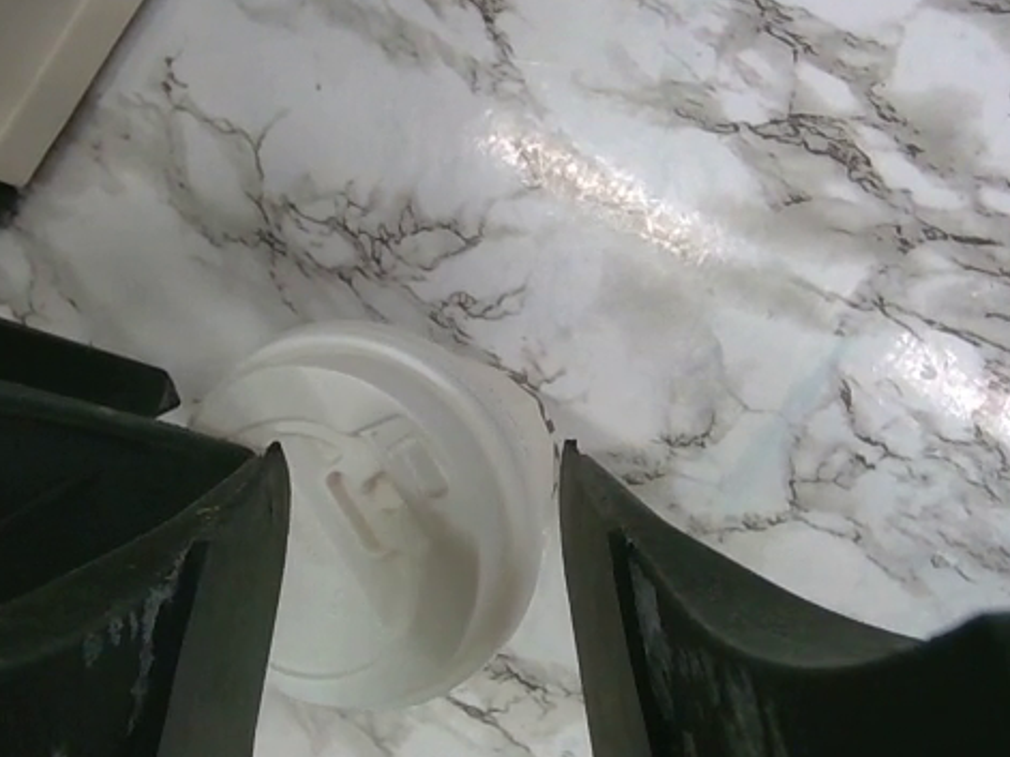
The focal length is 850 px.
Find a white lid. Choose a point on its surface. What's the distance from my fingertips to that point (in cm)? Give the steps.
Where the fingertips would meet: at (421, 478), depth ≈ 14.9 cm
White lid: at (419, 453), depth ≈ 18.2 cm
Forward = object depth - fingertip depth = 18.2 - 14.9 = 3.3 cm
Right of the fingertips ≈ -0.2 cm
Down from the fingertips ≈ -0.1 cm
Distance = sqrt(forward^2 + right^2 + down^2) = sqrt(3.3^2 + (-0.2)^2 + (-0.1)^2) = 3.3 cm
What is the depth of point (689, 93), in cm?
27.6
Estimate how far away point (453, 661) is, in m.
0.187
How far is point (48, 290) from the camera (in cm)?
35.3
